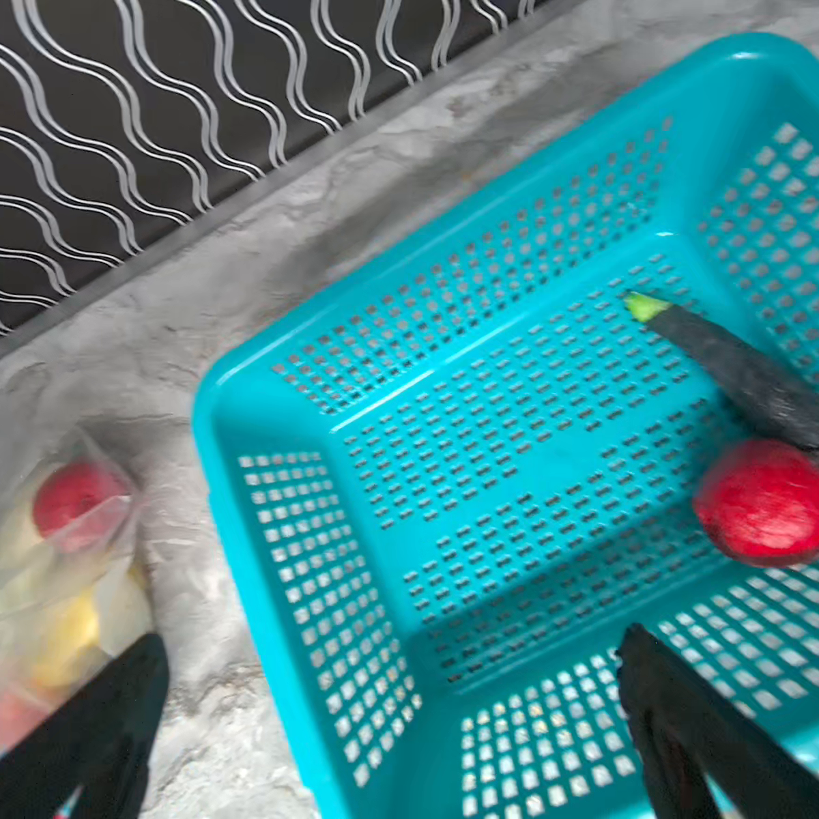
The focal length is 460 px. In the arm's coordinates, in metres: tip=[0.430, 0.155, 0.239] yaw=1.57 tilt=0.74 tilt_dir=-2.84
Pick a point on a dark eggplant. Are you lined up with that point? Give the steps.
Dark eggplant: pixel (785, 411)
Going straight down, the gripper lands at: (481, 555)
Error right in the image: about 0.170 m
Error up in the image: about 0.075 m
Image right, in the arm's axes = (cos(yaw), sin(yaw)) = (cos(1.57), sin(1.57)) = (0.001, 1.000)
Image up, in the arm's axes = (-sin(yaw), cos(yaw)) = (-1.000, 0.001)
Move = error right * image right + error up * image up = 0.170 * (0.001, 1.000) + 0.075 * (-1.000, 0.001) = (-0.075, 0.170) m
Target = tip + move = (0.430, 0.155) + (-0.075, 0.170) = (0.355, 0.325) m
Distance to move = sqrt((-0.075)^2 + 0.170^2) = 0.186 m
Lined up (within 0.02 m)? 0.186 >= 0.02, so no
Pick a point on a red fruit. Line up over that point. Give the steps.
Red fruit: pixel (767, 504)
Going straight down, the gripper lands at: (481, 555)
Error right in the image: about 0.145 m
Error up in the image: about 0.029 m
Image right, in the arm's axes = (cos(yaw), sin(yaw)) = (cos(1.57), sin(1.57)) = (0.001, 1.000)
Image up, in the arm's axes = (-sin(yaw), cos(yaw)) = (-1.000, 0.001)
Move = error right * image right + error up * image up = 0.145 * (0.001, 1.000) + 0.029 * (-1.000, 0.001) = (-0.029, 0.145) m
Target = tip + move = (0.430, 0.155) + (-0.029, 0.145) = (0.401, 0.300) m
Distance to move = sqrt((-0.029)^2 + 0.145^2) = 0.148 m
Lined up already (within 0.02 m)? 0.148 >= 0.02, so no
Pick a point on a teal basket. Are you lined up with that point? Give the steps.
Teal basket: pixel (457, 439)
Going straight down, the gripper lands at: (481, 555)
Error right in the image: about -0.013 m
Error up in the image: about 0.073 m
Image right, in the arm's axes = (cos(yaw), sin(yaw)) = (cos(1.57), sin(1.57)) = (0.001, 1.000)
Image up, in the arm's axes = (-sin(yaw), cos(yaw)) = (-1.000, 0.001)
Move = error right * image right + error up * image up = -0.013 * (0.001, 1.000) + 0.073 * (-1.000, 0.001) = (-0.073, -0.013) m
Target = tip + move = (0.430, 0.155) + (-0.073, -0.013) = (0.357, 0.142) m
Distance to move = sqrt((-0.073)^2 + (-0.013)^2) = 0.074 m
Lined up (within 0.02 m)? 0.074 >= 0.02, so no
